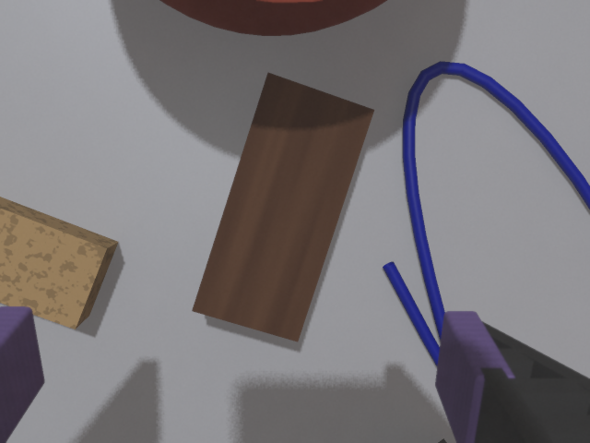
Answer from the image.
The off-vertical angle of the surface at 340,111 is 90 deg.
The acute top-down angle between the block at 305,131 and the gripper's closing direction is 73 deg.
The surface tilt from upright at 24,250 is 90 deg.
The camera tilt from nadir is 8 deg.
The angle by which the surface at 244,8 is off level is 89 deg.
